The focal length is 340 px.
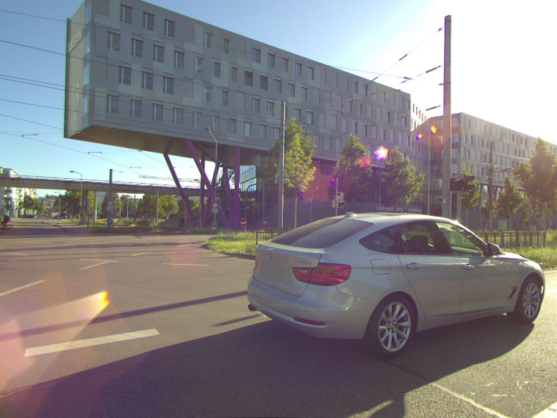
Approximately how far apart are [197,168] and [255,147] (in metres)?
9.87

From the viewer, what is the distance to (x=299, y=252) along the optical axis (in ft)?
10.7

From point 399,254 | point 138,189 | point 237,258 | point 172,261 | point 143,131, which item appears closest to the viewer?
point 237,258

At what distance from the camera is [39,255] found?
1061 centimetres

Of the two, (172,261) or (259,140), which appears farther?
(259,140)

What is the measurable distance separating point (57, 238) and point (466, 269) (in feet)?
65.4

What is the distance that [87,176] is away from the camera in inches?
2307

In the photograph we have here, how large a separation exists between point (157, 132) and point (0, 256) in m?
36.9

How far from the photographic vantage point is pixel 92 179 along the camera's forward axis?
194ft

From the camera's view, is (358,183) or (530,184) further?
(358,183)

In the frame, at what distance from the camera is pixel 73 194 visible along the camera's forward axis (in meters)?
66.9

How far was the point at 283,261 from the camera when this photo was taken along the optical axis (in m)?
3.04

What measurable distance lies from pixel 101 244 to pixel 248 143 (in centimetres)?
3891

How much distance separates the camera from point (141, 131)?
4429 cm

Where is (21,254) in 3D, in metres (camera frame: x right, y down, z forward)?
(-8.21, 1.40, 10.67)

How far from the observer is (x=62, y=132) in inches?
1841

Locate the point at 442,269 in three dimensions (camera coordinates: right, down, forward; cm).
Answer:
(194, 68, 412)

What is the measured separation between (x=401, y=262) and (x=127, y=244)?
14.4 meters

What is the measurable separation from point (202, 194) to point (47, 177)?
25110 millimetres

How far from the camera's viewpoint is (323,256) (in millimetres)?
3324

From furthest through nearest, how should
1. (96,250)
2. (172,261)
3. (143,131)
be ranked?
(143,131) → (96,250) → (172,261)

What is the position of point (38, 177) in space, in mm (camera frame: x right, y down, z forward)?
(-38965, -4970, 54447)

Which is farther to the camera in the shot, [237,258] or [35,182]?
[35,182]
